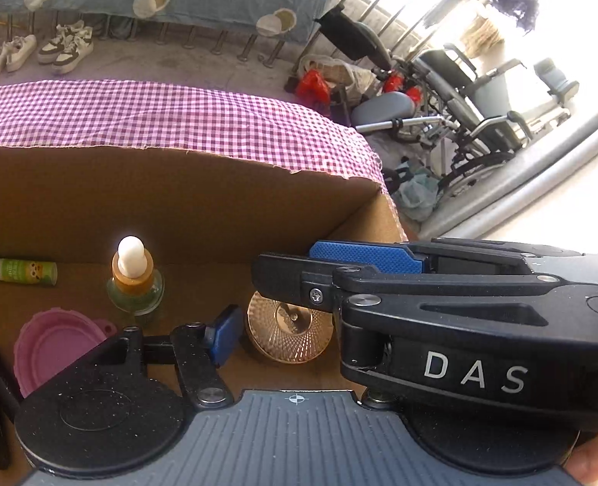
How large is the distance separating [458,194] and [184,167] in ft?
3.79

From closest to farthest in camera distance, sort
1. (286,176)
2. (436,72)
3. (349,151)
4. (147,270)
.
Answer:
(147,270), (286,176), (349,151), (436,72)

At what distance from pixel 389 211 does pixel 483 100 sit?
1.39 metres

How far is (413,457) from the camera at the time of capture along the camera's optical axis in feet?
0.14

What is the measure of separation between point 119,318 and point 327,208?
144mm

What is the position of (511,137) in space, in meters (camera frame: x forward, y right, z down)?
(0.857, 0.842, -0.419)

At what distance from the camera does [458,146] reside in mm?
878

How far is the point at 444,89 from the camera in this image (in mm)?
860

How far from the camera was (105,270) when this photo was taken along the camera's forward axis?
0.512ft

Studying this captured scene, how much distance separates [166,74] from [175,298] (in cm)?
109.5

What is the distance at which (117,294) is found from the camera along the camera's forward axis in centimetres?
11.5

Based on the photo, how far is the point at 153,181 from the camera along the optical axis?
0.367ft

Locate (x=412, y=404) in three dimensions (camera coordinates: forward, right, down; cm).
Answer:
(5.8, 2.7, 3.8)

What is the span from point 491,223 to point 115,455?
1.07 m

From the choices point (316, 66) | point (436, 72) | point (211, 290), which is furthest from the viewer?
point (316, 66)

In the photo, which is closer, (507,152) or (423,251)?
(423,251)

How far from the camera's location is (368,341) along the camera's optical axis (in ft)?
0.22

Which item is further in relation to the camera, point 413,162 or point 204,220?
point 413,162

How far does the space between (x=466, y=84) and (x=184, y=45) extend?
1.36m

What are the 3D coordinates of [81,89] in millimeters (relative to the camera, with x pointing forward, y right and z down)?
(202, -225, -160)

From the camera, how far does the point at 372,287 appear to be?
0.251 ft

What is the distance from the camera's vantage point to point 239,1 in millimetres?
866

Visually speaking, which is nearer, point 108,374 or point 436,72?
point 108,374
